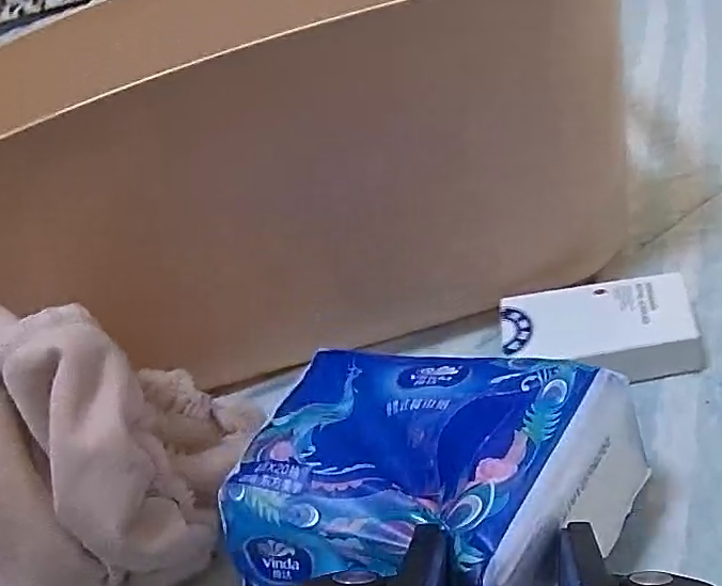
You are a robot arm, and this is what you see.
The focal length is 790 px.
From where this photo was taken, how far away is pixel 64,263? Answer in cm.
23.6 cm.
Report the depth value at pixel 429,558. Answer in cm.
10.9 cm.
Kindly provide the distance between pixel 80,297 and pixel 720,533. Answer in cm.
20.1 cm.
Order pixel 600,428 and pixel 80,297 by distance to the camera: which is closest?
Pixel 600,428.
